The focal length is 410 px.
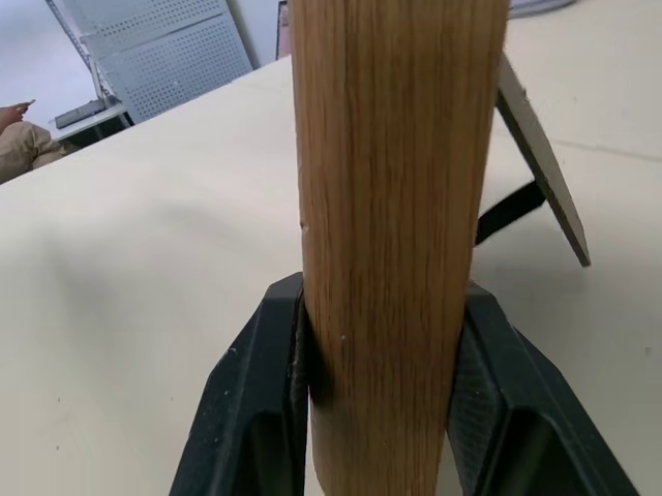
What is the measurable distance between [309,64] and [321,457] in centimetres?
7.5

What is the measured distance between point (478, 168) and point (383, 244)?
0.018m

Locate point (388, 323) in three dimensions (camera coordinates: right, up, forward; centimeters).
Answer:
(1.0, -1.3, 6.6)

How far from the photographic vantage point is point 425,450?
0.078 metres

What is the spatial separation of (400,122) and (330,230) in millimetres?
19

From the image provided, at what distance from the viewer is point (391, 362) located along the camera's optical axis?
6.9cm

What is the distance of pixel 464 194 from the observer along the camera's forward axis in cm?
6.2

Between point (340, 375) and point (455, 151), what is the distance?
0.138 ft

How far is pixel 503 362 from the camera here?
0.062 metres

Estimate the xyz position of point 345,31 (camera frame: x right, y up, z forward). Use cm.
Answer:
(0.3, 3.0, 5.6)

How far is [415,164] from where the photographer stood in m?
0.060

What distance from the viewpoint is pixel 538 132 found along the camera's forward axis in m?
0.100

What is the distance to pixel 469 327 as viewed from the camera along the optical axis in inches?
2.73

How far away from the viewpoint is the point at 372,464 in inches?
3.14
